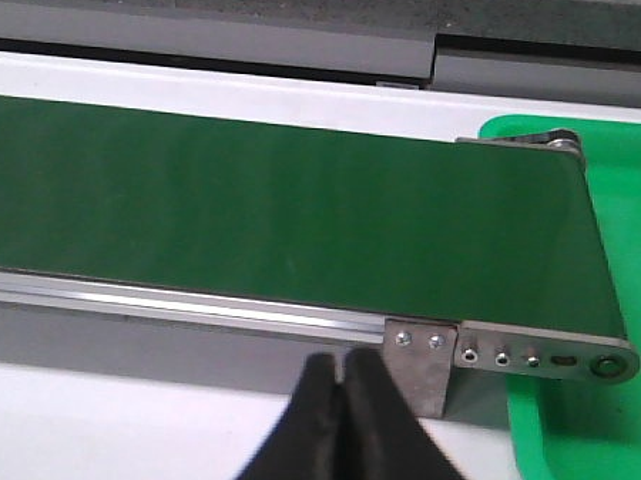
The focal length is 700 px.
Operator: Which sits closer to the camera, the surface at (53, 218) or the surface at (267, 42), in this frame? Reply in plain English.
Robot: The closer one is the surface at (53, 218).
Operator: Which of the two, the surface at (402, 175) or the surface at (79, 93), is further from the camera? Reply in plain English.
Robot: The surface at (79, 93) is farther.
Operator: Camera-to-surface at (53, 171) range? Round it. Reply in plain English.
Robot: I'd say 40cm.
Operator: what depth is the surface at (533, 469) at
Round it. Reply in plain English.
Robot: About 31cm.
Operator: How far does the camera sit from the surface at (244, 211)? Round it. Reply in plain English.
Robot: 38cm or so.
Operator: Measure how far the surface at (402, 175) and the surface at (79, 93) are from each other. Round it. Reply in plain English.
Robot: About 33cm apart.
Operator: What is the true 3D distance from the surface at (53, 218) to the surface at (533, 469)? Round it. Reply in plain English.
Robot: approx 26cm
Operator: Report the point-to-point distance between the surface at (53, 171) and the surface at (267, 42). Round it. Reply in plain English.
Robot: My estimate is 27cm.
